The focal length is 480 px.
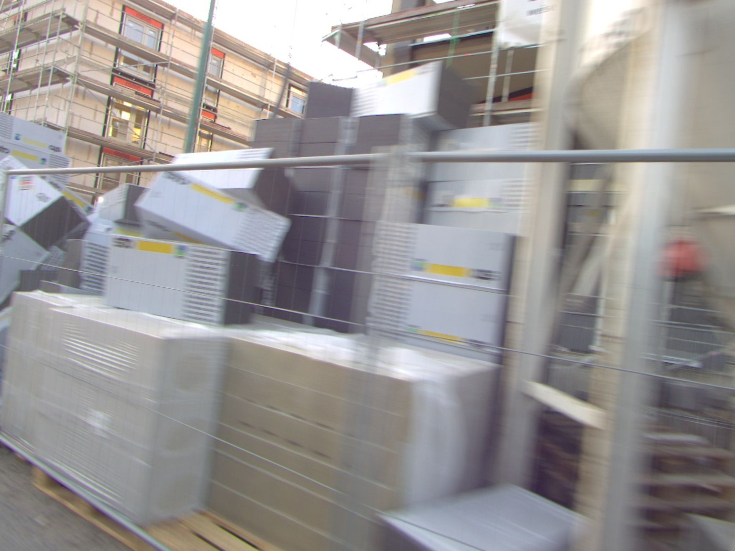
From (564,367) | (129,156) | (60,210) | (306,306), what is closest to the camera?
(306,306)

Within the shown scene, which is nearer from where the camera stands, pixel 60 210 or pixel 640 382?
pixel 640 382

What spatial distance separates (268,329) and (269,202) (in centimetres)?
97

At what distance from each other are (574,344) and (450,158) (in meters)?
7.41

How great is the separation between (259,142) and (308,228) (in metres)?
0.96

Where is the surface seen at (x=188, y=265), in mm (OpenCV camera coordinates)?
(-1210, -61, 3378)

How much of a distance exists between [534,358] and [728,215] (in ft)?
4.15

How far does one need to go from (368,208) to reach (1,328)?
11.2 ft

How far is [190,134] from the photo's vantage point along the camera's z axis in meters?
5.70

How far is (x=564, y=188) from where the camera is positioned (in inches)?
117

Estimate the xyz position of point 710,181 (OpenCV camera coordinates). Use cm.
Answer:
(171, -45, 232)

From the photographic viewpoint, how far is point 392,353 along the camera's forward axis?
10.6 feet

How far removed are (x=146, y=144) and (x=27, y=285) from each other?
1883 centimetres

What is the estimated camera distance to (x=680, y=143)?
3.65 feet

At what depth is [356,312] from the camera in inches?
154

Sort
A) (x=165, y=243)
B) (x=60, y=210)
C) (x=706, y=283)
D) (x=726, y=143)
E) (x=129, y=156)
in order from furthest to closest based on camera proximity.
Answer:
(x=129, y=156) > (x=60, y=210) > (x=165, y=243) > (x=706, y=283) > (x=726, y=143)

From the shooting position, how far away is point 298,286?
4189 mm

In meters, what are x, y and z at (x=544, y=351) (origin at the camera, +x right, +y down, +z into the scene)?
(1.11, 0.46, 2.95)

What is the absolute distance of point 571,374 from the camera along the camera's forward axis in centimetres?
820

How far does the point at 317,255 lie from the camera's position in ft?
13.4

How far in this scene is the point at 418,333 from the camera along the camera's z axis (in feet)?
11.6

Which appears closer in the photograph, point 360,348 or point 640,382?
point 640,382

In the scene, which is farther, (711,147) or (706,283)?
(706,283)
